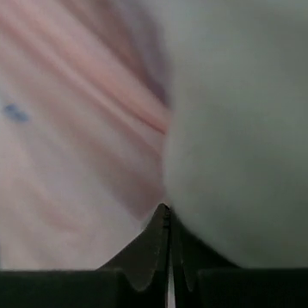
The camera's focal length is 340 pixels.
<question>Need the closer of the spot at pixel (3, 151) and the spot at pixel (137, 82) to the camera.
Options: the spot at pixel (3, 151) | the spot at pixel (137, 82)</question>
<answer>the spot at pixel (137, 82)</answer>
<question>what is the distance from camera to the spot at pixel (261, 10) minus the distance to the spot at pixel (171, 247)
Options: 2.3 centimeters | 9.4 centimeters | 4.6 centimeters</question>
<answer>4.6 centimeters</answer>
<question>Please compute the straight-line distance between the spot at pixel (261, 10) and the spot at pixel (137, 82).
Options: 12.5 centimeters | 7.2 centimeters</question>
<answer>7.2 centimeters</answer>
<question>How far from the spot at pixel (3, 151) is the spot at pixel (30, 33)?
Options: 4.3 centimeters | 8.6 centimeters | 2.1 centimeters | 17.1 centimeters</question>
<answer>8.6 centimeters</answer>
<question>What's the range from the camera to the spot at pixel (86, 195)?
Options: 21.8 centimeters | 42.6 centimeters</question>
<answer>21.8 centimeters</answer>
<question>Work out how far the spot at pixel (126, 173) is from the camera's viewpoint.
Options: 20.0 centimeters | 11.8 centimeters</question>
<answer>20.0 centimeters</answer>
